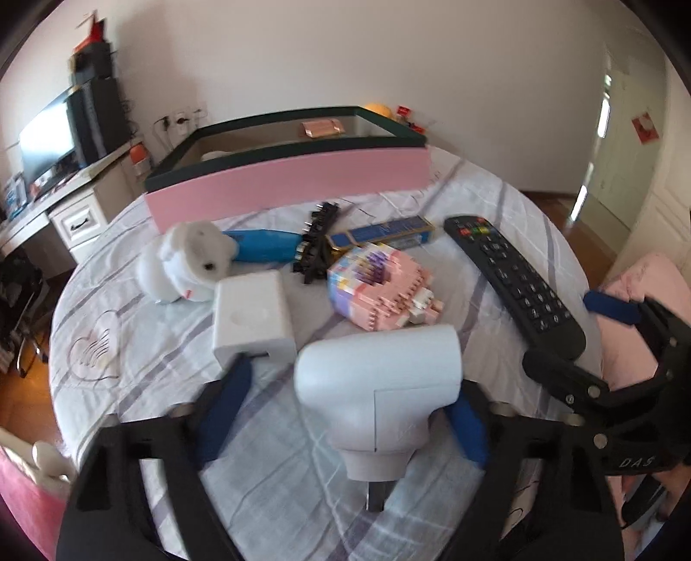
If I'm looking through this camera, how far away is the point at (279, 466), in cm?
8.9 centimeters

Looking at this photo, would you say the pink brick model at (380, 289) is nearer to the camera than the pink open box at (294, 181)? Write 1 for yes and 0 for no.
1

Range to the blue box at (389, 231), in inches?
7.3 inches

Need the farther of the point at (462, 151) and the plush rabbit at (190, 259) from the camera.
the point at (462, 151)

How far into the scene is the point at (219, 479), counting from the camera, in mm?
81 millimeters

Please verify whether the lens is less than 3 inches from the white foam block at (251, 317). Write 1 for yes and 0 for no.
0

